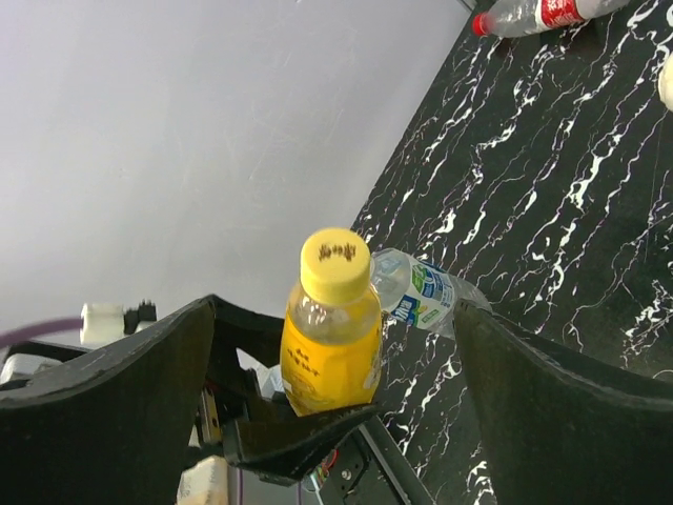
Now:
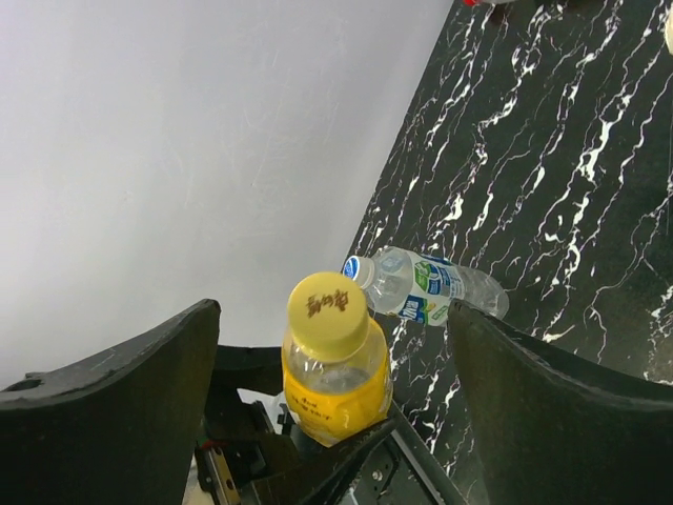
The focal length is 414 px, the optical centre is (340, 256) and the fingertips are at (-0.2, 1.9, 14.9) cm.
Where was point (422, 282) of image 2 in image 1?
[418, 284]
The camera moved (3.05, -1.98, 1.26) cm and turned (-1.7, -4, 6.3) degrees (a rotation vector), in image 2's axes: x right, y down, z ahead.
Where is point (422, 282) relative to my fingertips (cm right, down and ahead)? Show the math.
Same point in image 1: (418, 284)
Lens distortion: small
Without the rotation = (418, 284) rotated by (1.7, 4, -6.3) degrees = (450, 262)
Parallax in x = 450 − 422 = 28 px
Pixels from centre = 450 − 340 = 110 px
Depth = (focal length × move right − pixels from centre × move ahead) / parallax = (414 × 3.05 − 110 × 1.26) / 28 = (1262.7 − 138.6) / 28 = 1124.1 / 28 = 40.1 cm
Right of the camera = (x − centre x) × depth / focal length = (422 − 340) × 40.1 / 414 = 7.9 cm
Down from the camera = (y − centre y) × depth / focal length = (282 − 256) × 40.1 / 414 = 2.5 cm
From the fingertips = (right, down, depth) − fingertips = (7.9, 2.5, 40.1) − (-0.2, 1.9, 14.9) = (8.1, 0.6, 25.2) cm
Between the fingers? no
